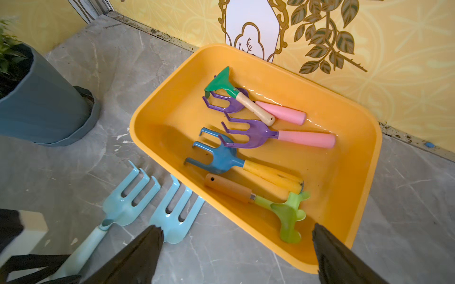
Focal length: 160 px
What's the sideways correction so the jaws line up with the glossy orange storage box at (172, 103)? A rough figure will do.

Left 12 centimetres.

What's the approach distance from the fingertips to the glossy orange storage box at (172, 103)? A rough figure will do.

26 centimetres.

